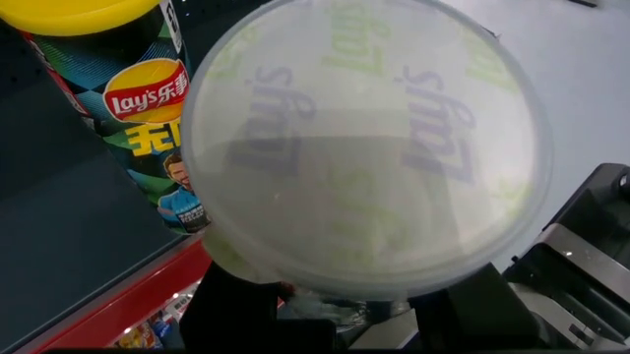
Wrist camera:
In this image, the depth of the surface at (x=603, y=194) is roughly 20 inches.
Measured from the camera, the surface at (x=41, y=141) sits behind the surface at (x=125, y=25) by 8 inches.
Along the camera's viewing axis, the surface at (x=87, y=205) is 12 inches out.
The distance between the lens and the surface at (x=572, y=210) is 19 inches.
